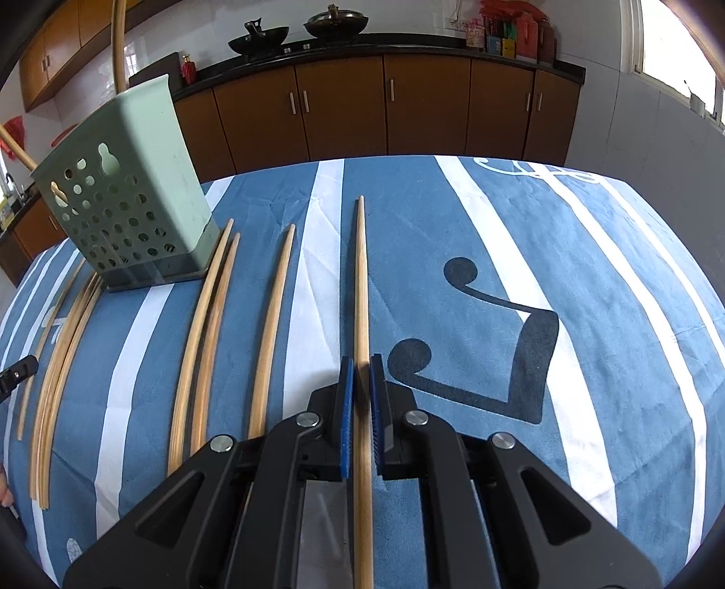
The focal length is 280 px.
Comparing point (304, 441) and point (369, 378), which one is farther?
point (369, 378)

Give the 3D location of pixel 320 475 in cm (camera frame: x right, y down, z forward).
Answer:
(-1.2, 5.1, 6.7)

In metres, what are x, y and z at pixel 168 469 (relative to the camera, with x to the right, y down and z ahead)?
(-0.095, 0.086, 0.093)

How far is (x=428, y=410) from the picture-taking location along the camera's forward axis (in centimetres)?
11.6

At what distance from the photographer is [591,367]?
11.7 cm

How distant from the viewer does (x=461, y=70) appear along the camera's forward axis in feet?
3.002

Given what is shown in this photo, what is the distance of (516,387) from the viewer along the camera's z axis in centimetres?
11.8

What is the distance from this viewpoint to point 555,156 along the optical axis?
4.109ft

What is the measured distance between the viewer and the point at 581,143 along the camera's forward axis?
1.080 m

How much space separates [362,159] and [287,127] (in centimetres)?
106.3

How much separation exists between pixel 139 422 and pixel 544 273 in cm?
27.7

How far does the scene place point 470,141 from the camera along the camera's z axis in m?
1.212

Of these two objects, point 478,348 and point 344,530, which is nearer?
point 344,530

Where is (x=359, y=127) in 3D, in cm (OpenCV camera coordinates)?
(-1.5, -77.5, 113.2)

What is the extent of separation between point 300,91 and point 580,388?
131.8cm

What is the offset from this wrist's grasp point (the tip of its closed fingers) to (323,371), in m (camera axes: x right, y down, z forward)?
(-0.020, 0.001, 0.003)

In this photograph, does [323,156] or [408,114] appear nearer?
[408,114]

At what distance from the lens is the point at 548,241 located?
7.38 inches

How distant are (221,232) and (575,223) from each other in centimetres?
32.4

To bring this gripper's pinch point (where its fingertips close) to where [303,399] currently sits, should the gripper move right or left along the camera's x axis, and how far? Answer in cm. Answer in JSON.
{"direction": "left", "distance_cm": 2.9}

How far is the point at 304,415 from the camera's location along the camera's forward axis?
0.080m

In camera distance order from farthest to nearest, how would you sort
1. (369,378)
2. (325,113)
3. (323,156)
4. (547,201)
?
(323,156) → (325,113) → (547,201) → (369,378)

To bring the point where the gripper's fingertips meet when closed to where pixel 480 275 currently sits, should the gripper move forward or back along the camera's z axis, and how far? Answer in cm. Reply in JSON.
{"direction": "forward", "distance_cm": 3.8}

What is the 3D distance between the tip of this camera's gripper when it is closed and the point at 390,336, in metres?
0.024

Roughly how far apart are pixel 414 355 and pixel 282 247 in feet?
0.401

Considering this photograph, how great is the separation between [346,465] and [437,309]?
4.10 inches

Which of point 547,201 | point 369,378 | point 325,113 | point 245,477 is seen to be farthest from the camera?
point 325,113
